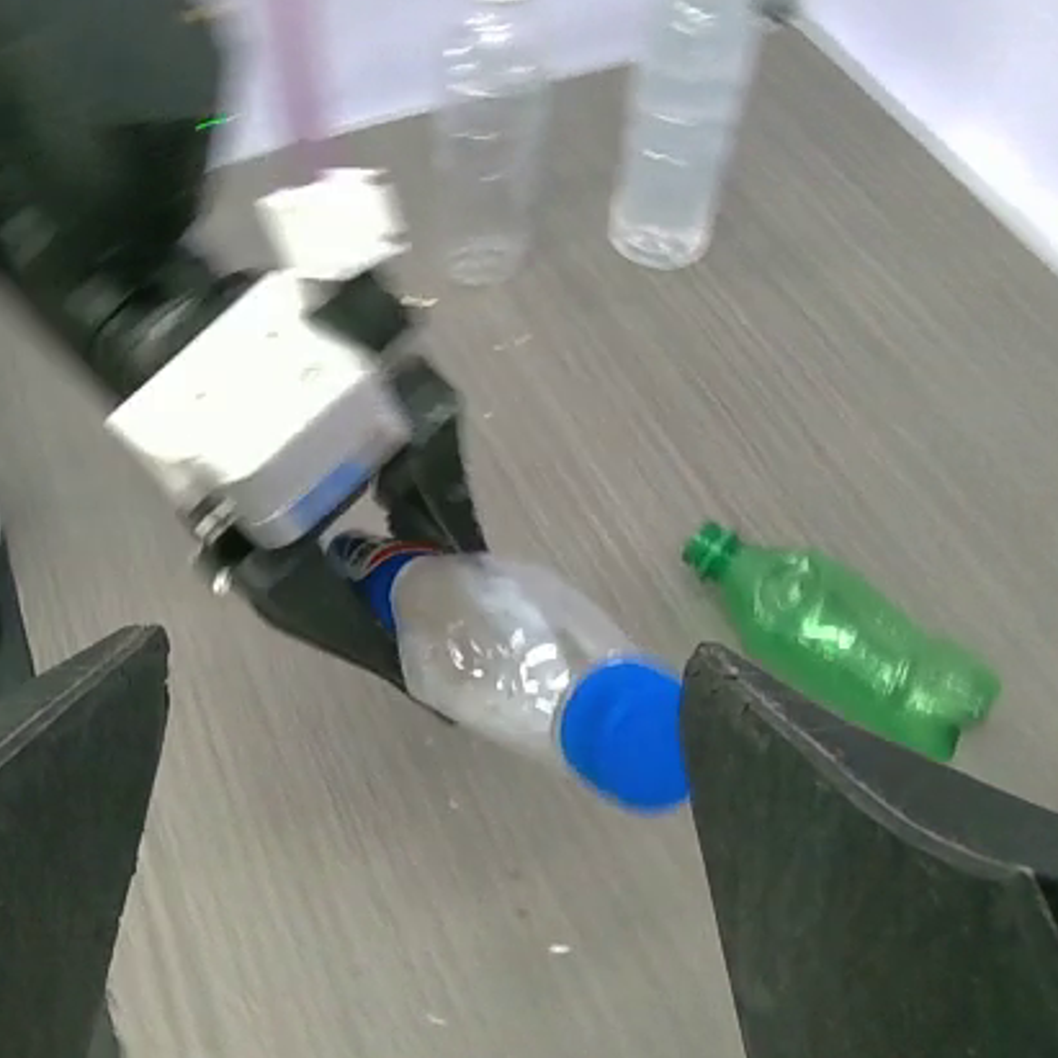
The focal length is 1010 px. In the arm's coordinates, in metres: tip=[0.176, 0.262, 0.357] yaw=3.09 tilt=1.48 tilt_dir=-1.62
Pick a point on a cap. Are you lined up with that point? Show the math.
Cap: pixel (619, 722)
Going straight down, the gripper lands at: (442, 1031)
Offset right in the picture ≈ 0.039 m
Offset up in the picture ≈ 0.017 m
Picture right, in the arm's axes = (cos(yaw), sin(yaw)) = (cos(3.09), sin(3.09)) = (-0.999, 0.052)
Picture up, in the arm's axes = (-sin(yaw), cos(yaw)) = (-0.052, -0.999)
Move = offset right × picture right + offset up × picture up = 0.039 × (-0.999, 0.052) + 0.017 × (-0.052, -0.999) = (-0.040, -0.015) m
Goal = tip + move = (0.176, 0.262) + (-0.040, -0.015) = (0.136, 0.247) m
Length of the move = √((-0.040)² + (-0.015)²) = 0.043 m
Lined up (within 0.02 m)? 0.043 ≥ 0.02, so no
